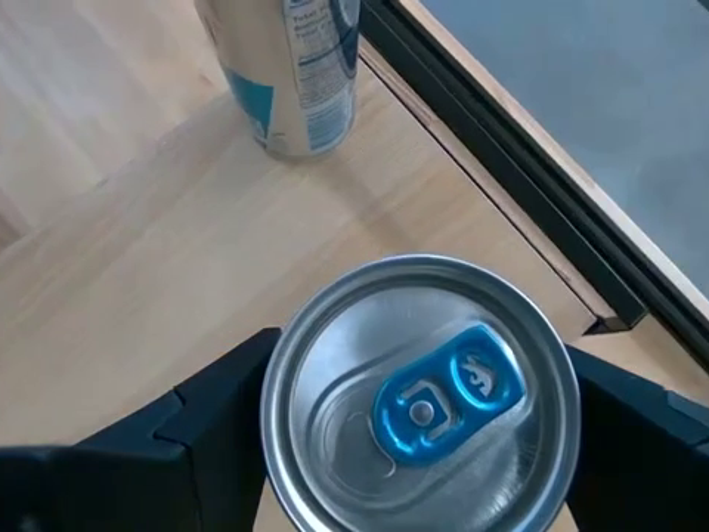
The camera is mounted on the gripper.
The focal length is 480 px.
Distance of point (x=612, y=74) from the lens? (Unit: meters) 1.352
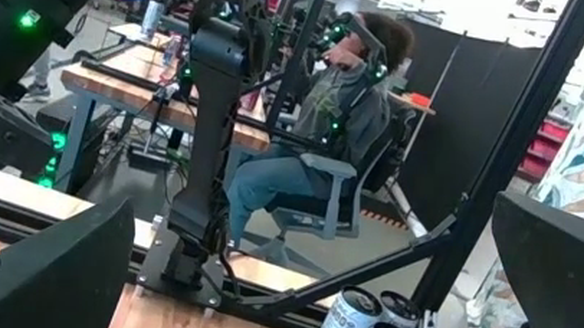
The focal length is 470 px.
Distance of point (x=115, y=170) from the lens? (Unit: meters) 2.812
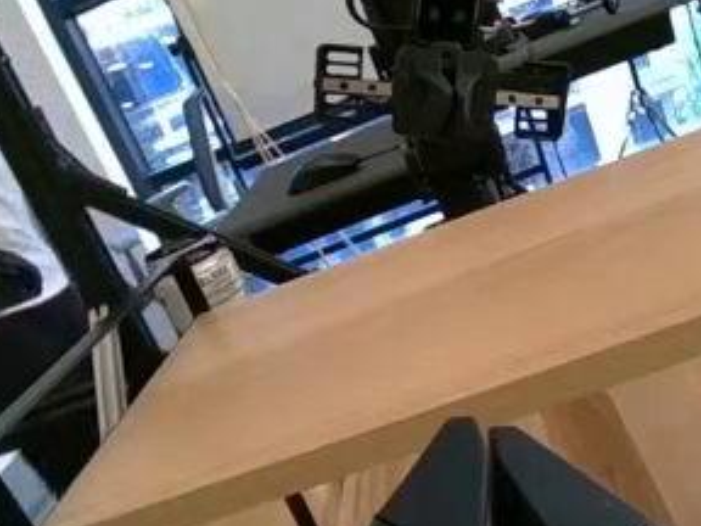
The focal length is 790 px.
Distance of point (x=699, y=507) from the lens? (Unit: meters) 0.343
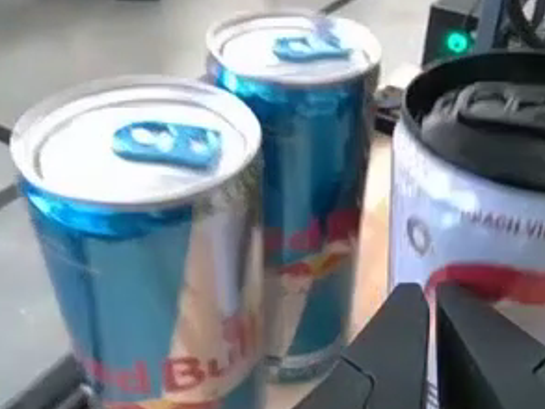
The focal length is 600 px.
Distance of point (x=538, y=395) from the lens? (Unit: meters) 0.061
